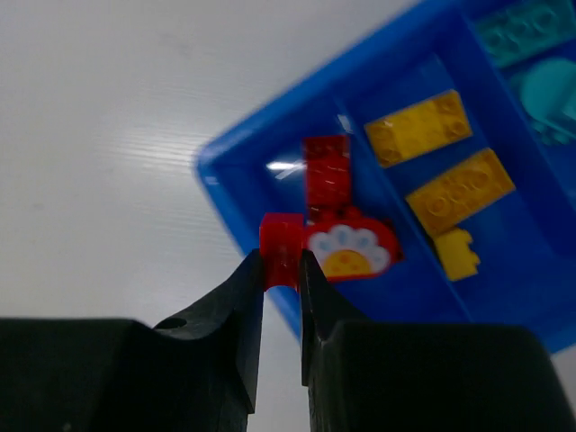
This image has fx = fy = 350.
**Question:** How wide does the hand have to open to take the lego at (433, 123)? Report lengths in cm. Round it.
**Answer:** Around 3 centimetres.

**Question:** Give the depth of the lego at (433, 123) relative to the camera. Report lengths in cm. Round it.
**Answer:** Around 25 centimetres.

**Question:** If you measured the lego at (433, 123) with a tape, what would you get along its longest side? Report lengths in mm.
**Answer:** Around 67 millimetres.

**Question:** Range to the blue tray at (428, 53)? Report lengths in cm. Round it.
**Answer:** Around 25 centimetres.

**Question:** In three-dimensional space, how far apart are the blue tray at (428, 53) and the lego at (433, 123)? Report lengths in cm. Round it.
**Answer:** Around 5 centimetres.

